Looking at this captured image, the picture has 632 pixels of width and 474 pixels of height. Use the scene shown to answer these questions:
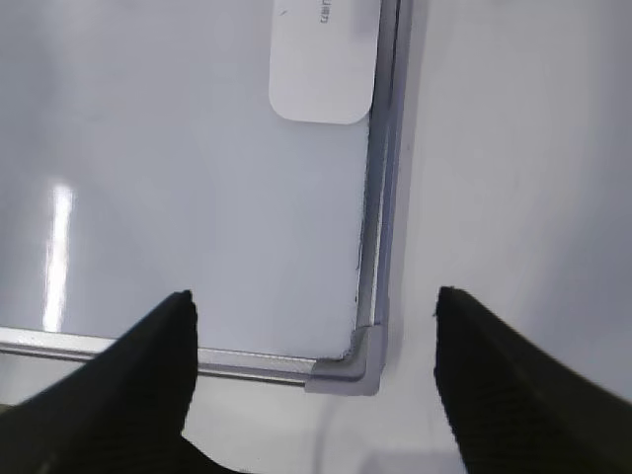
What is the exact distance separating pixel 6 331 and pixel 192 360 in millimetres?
297

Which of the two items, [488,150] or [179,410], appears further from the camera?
[488,150]

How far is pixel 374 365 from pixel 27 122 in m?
0.288

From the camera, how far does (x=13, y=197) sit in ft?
1.116

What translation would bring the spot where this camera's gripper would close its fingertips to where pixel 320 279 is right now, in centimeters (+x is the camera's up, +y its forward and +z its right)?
(-1.5, 19.8, 0.3)

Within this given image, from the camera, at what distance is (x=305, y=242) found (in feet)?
1.052

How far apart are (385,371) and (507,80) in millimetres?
207

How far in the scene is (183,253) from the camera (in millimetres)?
333

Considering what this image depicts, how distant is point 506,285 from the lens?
1.047 ft

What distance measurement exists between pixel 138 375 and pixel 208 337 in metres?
0.255

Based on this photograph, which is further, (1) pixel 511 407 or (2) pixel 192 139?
(2) pixel 192 139

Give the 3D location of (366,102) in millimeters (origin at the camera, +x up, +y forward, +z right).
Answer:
(69, 285, 29)

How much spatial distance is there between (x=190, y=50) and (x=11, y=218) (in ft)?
0.562

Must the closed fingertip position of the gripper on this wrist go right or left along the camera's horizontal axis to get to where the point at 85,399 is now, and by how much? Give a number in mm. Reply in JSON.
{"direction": "left", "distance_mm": 34}

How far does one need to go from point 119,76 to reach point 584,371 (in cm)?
36.4

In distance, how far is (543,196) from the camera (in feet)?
1.030

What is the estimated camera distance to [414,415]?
0.329 m

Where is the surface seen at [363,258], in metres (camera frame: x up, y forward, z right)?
(-0.026, 0.316, 0.030)

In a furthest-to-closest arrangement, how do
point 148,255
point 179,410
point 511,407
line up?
point 148,255, point 179,410, point 511,407

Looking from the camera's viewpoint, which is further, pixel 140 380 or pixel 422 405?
pixel 422 405

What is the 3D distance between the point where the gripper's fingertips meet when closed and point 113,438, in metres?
0.055

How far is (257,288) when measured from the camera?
328mm

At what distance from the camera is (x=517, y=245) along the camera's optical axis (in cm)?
31.7

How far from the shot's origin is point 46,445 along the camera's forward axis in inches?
2.44

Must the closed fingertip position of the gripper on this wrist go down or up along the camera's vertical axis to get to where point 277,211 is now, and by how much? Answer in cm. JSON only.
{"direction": "up", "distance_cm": 3.0}

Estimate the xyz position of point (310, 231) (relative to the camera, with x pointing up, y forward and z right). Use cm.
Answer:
(-0.8, 32.0, -0.5)

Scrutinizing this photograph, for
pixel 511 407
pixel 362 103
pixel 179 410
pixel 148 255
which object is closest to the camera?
pixel 511 407
